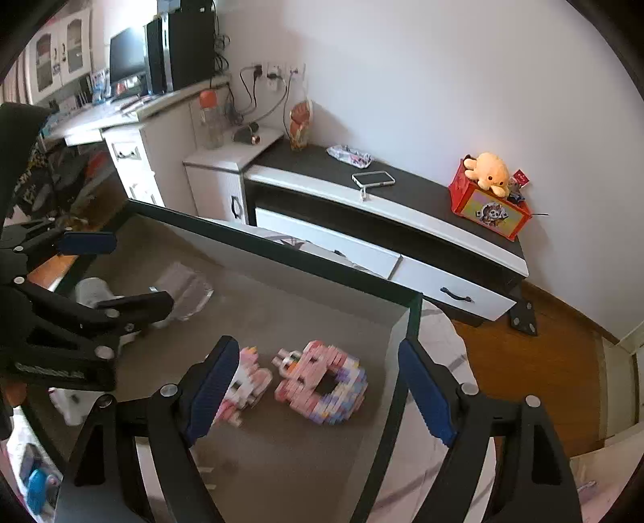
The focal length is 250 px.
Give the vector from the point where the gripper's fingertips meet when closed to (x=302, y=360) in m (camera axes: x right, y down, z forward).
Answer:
(-0.010, 0.019, 0.027)

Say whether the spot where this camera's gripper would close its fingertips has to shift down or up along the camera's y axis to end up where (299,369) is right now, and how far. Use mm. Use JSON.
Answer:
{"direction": "down", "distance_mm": 24}

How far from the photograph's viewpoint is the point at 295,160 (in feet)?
3.01

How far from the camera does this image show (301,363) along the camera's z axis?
6.09 inches

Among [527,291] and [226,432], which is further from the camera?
[527,291]

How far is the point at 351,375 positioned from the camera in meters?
0.15

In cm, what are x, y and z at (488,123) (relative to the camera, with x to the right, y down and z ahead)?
(67.5, -59.8, 66.1)

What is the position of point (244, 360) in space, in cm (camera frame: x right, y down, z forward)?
(-4.6, 5.4, 14.7)

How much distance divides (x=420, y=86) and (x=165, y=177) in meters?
1.05

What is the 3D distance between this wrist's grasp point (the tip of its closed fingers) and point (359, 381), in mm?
46

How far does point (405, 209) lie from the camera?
79.9 centimetres

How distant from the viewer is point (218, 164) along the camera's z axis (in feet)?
2.69

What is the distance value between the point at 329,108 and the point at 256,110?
34.5 cm

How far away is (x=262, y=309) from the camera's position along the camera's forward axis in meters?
0.20

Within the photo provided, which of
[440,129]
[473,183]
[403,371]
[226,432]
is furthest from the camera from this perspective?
[440,129]

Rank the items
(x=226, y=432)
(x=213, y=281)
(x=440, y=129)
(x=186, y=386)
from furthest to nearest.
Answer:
(x=440, y=129) > (x=213, y=281) > (x=226, y=432) > (x=186, y=386)

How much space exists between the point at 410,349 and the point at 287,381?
3.40 inches

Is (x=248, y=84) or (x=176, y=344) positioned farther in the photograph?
(x=248, y=84)

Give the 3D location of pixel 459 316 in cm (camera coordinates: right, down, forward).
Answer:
(65.4, 18.5, 99.2)

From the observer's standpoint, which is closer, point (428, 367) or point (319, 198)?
point (428, 367)

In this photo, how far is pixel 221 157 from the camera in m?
0.84

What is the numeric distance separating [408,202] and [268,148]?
0.62m

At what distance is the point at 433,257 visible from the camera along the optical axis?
0.85m

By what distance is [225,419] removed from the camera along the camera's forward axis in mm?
142

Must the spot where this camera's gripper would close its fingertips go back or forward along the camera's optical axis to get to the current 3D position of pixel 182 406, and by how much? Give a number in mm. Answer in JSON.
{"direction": "back", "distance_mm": 66}

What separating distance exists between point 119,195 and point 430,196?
1985mm

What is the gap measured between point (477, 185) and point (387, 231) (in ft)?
1.28
